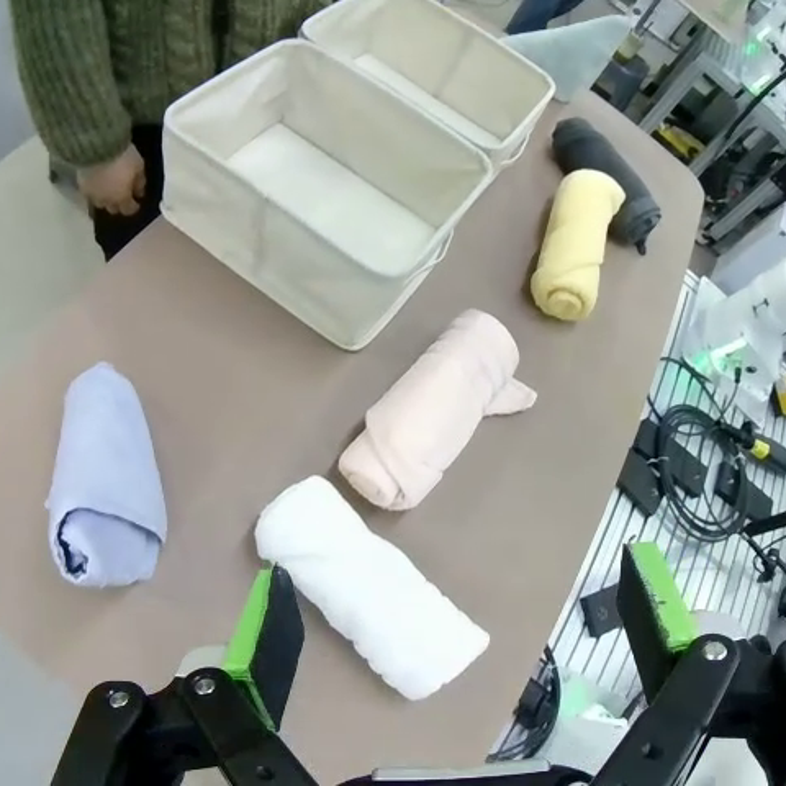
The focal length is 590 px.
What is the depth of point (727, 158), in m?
2.699
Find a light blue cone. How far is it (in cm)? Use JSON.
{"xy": [102, 474], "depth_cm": 36.3}
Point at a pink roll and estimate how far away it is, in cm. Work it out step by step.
Pixel: (433, 408)
Edges: (400, 378), (466, 444)
Apparent span = sqrt((466 - 400)^2 + (444 - 378)^2) = 93 px
Physical span: about 8.6 cm
Depth = focal length * physical span / apparent span = 590 * 8.6 / 93 = 54.6 cm
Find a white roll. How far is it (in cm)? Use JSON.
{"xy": [365, 590], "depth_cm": 45.7}
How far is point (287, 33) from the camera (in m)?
0.666
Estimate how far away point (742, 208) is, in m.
2.217
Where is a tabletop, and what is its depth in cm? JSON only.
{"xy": [251, 352], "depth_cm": 57.4}
